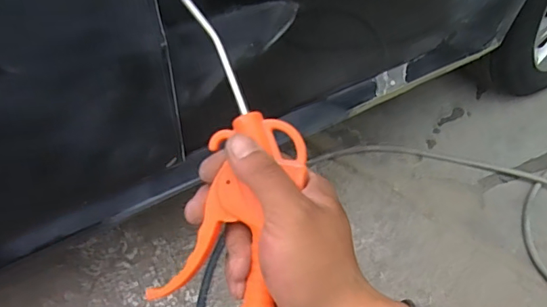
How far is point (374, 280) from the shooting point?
84.5 centimetres

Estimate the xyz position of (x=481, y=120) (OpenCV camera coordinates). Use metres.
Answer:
(0.583, -0.094, 1.238)

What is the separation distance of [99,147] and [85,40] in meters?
0.137

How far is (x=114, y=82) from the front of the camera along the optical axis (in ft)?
1.540

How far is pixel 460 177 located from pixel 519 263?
25.1 cm

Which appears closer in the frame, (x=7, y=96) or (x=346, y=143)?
(x=7, y=96)

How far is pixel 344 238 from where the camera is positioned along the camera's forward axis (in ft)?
0.867

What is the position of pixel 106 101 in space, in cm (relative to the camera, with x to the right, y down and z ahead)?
(-16.8, -5.3, 48.2)

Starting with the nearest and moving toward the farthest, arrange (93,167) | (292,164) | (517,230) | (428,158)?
(292,164) < (93,167) < (517,230) < (428,158)

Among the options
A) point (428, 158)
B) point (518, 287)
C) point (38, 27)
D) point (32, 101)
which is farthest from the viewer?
point (428, 158)

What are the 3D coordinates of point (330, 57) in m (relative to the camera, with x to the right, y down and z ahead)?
(0.141, -0.233, 1.113)

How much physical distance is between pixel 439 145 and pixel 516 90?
29.6cm

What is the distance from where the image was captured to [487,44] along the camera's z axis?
931 millimetres

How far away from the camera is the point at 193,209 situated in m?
0.294

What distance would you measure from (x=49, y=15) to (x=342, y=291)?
329 mm

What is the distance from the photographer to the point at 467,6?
0.794 metres

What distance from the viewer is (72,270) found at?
0.844 m

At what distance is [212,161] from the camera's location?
29.7 cm

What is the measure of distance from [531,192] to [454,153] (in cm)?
20.3

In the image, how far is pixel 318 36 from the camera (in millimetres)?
1161

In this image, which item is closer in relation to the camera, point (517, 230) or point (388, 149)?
point (517, 230)

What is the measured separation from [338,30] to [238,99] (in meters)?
0.895

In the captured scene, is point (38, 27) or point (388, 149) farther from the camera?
point (388, 149)
